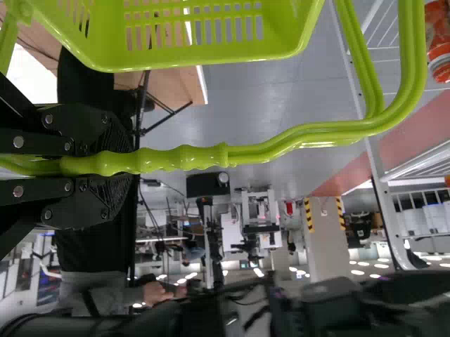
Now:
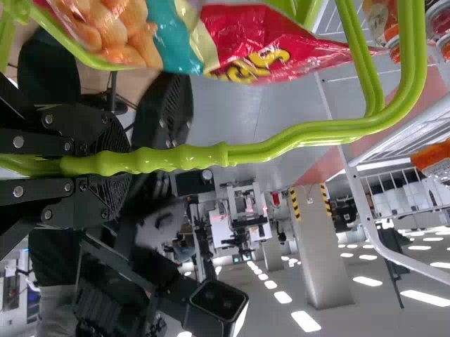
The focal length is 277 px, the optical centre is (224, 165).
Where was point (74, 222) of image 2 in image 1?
on the gripper
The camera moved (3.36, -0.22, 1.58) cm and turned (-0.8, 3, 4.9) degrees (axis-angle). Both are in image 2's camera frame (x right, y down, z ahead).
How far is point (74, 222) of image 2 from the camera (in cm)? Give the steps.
In image 1: it moves with the camera, so can't triangulate
Estimated depth ≈ 13.2 cm
